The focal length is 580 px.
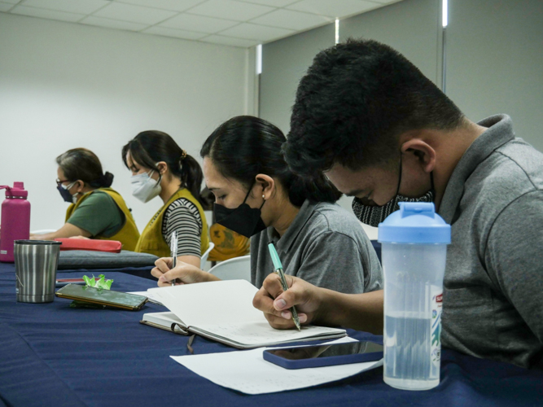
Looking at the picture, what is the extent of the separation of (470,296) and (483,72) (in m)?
3.65

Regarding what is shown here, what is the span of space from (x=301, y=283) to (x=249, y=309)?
163mm

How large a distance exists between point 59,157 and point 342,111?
3.25 metres

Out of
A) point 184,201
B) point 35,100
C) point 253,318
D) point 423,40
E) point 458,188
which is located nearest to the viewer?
point 458,188

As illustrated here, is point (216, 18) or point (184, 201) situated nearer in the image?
point (184, 201)

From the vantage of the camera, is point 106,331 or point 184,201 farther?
point 184,201

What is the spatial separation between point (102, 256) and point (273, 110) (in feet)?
14.1

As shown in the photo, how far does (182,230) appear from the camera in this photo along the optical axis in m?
2.65

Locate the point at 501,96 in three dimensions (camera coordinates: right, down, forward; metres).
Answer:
(1.58, -0.73, 3.98)

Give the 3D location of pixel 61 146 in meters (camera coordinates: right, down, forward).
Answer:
(-1.98, -0.54, 5.48)

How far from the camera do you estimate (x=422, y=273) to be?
631mm

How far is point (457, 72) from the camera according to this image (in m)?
4.31

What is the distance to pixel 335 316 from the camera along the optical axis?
3.53 feet

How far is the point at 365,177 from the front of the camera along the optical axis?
2.95 feet

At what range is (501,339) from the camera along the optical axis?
2.73 feet

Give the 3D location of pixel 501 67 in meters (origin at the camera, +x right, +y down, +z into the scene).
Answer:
(1.58, -0.94, 4.00)

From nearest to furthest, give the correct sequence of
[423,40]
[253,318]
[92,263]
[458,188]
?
[458,188] → [253,318] → [92,263] → [423,40]

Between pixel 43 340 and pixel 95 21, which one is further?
pixel 95 21

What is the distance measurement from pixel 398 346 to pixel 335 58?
44 cm

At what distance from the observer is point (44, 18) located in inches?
211

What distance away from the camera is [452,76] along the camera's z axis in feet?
14.3

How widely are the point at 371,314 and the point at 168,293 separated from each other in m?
0.41

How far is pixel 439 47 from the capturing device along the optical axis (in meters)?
4.45
